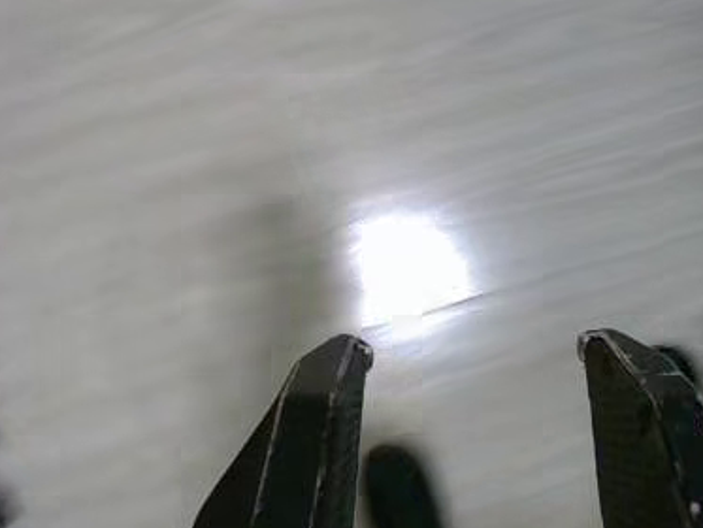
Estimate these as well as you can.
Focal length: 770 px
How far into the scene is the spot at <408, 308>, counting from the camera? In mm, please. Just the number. 674
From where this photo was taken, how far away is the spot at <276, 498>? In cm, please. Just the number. 7.6
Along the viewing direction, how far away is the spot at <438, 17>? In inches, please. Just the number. 28.6
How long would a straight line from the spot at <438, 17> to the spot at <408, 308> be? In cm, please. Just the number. 27.8
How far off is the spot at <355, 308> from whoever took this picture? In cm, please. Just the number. 67.7
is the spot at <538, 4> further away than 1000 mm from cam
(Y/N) N
